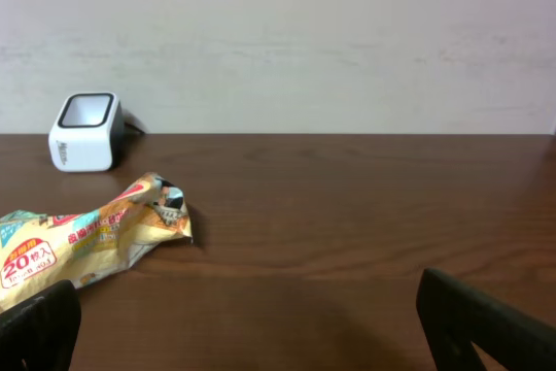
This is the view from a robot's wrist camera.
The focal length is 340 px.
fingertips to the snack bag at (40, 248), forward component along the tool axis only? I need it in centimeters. 13.8 centimeters
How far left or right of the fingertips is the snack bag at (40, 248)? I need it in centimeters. left: 15.4 centimeters
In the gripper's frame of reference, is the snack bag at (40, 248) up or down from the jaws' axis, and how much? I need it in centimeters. down: 8.0 centimeters
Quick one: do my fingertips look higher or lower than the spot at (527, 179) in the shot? lower
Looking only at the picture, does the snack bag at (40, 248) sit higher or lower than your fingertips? higher
